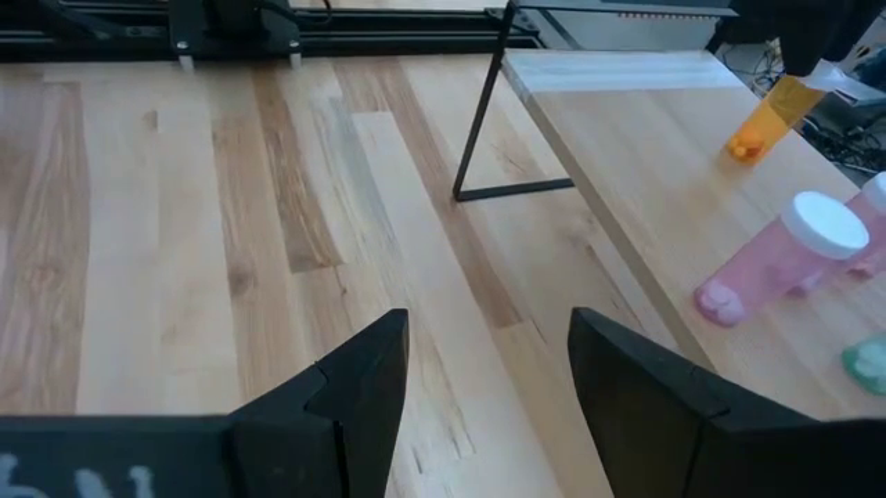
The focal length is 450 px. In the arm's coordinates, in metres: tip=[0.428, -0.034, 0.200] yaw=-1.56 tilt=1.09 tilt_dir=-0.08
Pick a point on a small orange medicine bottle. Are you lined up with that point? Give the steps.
Small orange medicine bottle: pixel (795, 94)
Spot straight below the gripper: below the picture
Gap right in the picture ≈ 0.183 m
Gap up in the picture ≈ 0.170 m
Picture right, in the arm's axes = (cos(yaw), sin(yaw)) = (cos(-1.56), sin(-1.56)) = (0.011, -1.000)
Picture up, in the arm's axes = (-sin(yaw), cos(yaw)) = (1.000, 0.011)
Move = gap right · picture right + gap up · picture up = 0.183 · (0.011, -1.000) + 0.170 · (1.000, 0.011) = (0.172, -0.181) m
Goal = tip + move = (0.428, -0.034) + (0.172, -0.181) = (0.600, -0.215) m
Length of the move = √(0.172² + (-0.181)²) = 0.250 m
Lined up (within 0.02 m)? 0.250 ≥ 0.02, so no
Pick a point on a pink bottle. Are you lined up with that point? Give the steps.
Pink bottle: pixel (807, 242)
Spot straight below the gripper: below the picture
Gap right in the picture ≈ 0.117 m
Gap up in the picture ≈ 0.048 m
Picture right, in the arm's axes = (cos(yaw), sin(yaw)) = (cos(-1.56), sin(-1.56)) = (0.011, -1.000)
Picture up, in the arm's axes = (-sin(yaw), cos(yaw)) = (1.000, 0.011)
Move = gap right · picture right + gap up · picture up = 0.117 · (0.011, -1.000) + 0.048 · (1.000, 0.011) = (0.049, -0.116) m
Goal = tip + move = (0.428, -0.034) + (0.049, -0.116) = (0.477, -0.150) m
Length of the move = √(0.049² + (-0.116)²) = 0.126 m
Lined up (within 0.02 m)? 0.126 ≥ 0.02, so no
